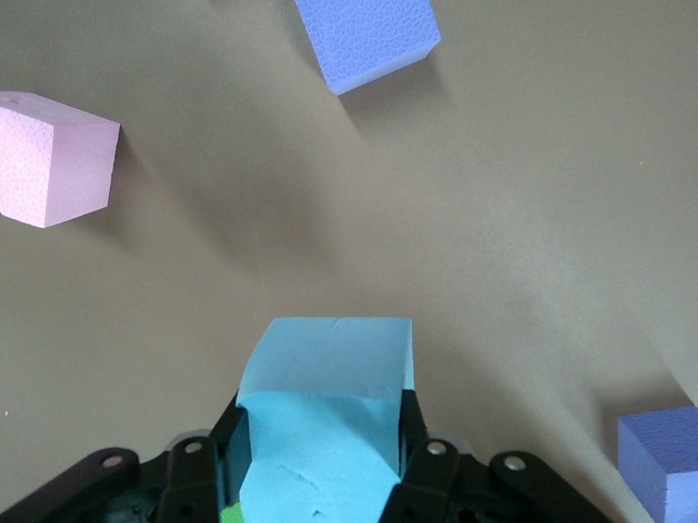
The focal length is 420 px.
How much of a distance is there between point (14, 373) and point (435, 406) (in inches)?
13.82

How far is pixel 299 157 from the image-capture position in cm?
28.3

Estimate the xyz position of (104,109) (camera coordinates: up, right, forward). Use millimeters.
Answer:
(104, -165, 278)

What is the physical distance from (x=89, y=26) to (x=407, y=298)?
10.77 inches

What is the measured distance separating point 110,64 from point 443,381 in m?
0.325

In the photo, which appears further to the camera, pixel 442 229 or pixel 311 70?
pixel 442 229

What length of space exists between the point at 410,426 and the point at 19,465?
1.411 feet

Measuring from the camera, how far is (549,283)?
306 millimetres

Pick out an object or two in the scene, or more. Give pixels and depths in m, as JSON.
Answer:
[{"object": "light blue block", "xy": [324, 421], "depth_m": 0.131}]

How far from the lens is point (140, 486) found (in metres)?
0.106

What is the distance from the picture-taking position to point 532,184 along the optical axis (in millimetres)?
284

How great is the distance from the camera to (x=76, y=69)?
0.271m

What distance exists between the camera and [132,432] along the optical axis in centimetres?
36.6

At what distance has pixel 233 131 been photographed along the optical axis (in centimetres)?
27.9

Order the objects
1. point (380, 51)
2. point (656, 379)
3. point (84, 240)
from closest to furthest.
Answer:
point (380, 51)
point (84, 240)
point (656, 379)

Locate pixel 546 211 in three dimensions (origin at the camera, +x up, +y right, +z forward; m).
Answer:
(0.037, 0.134, 0.289)

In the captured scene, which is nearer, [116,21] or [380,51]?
[380,51]

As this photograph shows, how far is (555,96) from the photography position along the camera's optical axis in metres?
0.265
